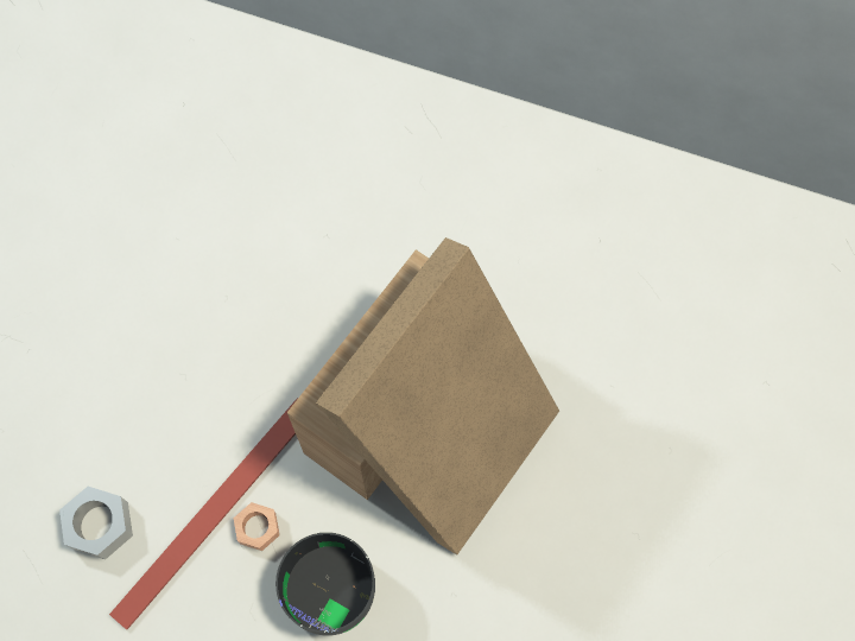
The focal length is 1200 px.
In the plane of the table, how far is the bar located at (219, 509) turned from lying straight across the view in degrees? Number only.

51

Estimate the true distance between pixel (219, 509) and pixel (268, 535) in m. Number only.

0.039

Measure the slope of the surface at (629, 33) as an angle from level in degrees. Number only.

90

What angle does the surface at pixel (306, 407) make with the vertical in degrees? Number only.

90

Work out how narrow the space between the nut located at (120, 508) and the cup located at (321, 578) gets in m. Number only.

0.102

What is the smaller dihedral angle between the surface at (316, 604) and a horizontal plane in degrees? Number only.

0

